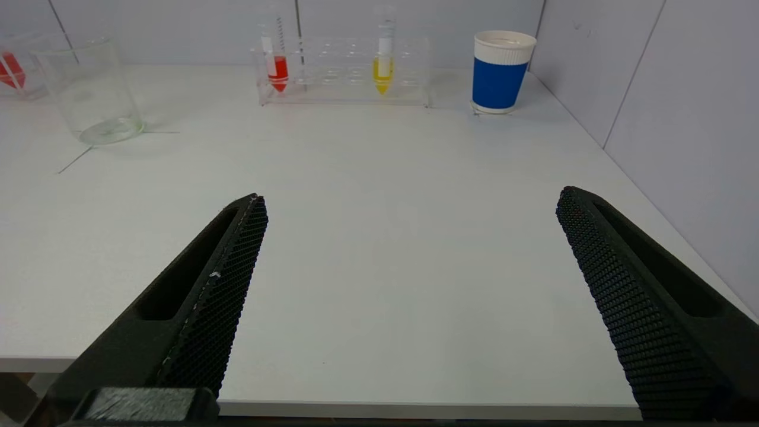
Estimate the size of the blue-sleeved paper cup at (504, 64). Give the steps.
True size ≈ 10.8 cm
Edges: (502, 113), (506, 31)
Size in pixels = √((506 - 502)² + (113 - 31)²) = 82 px
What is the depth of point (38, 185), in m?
0.38
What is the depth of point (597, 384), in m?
0.22
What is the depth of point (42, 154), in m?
0.42
